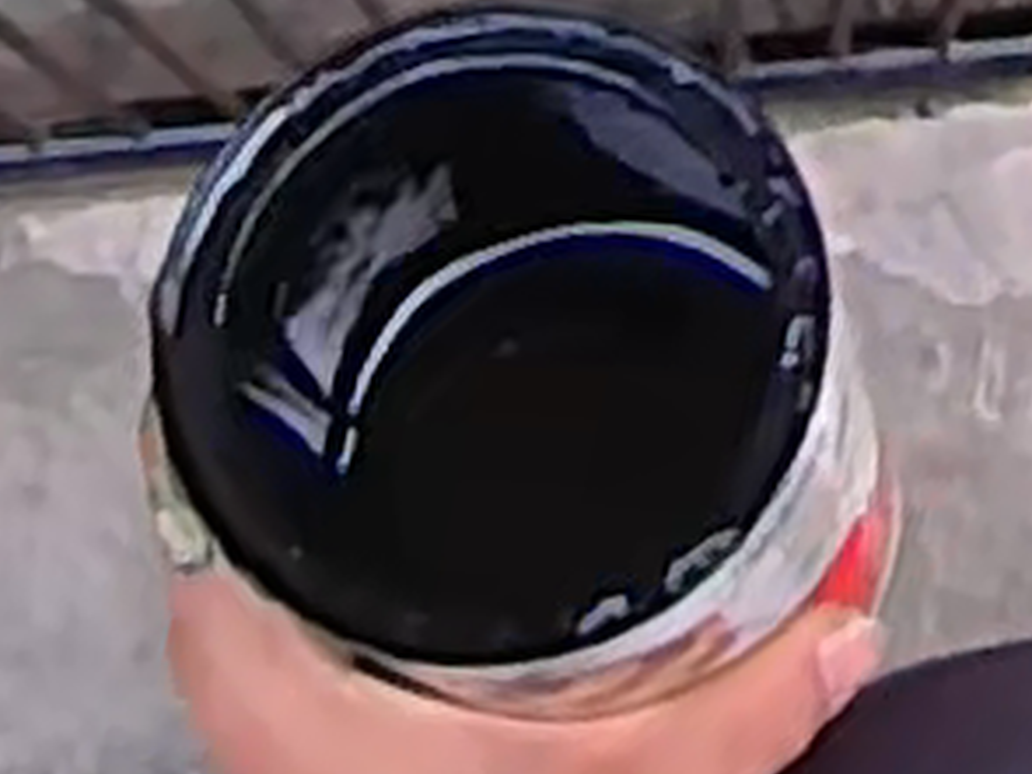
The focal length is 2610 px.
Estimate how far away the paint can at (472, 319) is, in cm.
43.3
